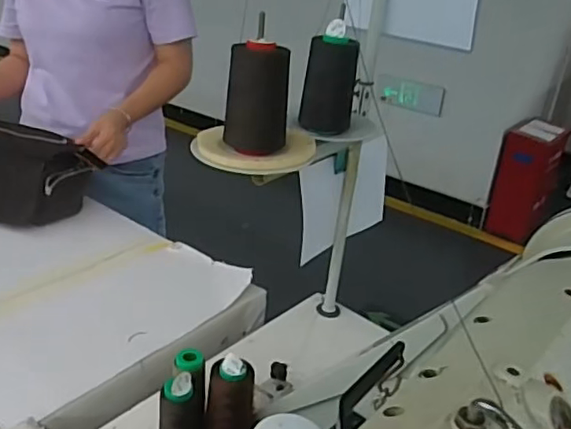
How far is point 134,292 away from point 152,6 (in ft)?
1.960

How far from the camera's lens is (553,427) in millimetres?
233

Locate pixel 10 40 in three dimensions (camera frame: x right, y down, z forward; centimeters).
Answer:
(-62.9, -39.7, 132.2)

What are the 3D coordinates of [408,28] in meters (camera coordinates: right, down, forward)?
(0.148, -0.223, 0.715)

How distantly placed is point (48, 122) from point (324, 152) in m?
0.719

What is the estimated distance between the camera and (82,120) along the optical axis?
119.4cm

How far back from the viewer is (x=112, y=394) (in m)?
0.744

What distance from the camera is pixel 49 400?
27.80 inches

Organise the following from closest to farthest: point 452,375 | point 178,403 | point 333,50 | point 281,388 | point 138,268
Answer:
1. point 452,375
2. point 178,403
3. point 333,50
4. point 281,388
5. point 138,268

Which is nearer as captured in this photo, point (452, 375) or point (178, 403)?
point (452, 375)

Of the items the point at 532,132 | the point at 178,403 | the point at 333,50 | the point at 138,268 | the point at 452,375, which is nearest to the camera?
the point at 452,375

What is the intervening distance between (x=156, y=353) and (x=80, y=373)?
0.337 ft

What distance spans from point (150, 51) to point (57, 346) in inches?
26.57

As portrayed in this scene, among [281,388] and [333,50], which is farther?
[281,388]

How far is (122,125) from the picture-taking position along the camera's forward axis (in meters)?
1.105

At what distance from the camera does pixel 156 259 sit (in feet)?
3.357

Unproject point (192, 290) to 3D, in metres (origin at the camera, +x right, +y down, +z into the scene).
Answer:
(-0.149, 0.120, 0.937)

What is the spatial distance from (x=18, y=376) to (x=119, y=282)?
0.249m

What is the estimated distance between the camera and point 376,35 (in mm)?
739

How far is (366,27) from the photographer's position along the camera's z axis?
742mm

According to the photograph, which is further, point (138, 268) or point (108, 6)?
point (108, 6)

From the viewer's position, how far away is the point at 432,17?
686 mm

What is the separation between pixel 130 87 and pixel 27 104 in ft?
0.830
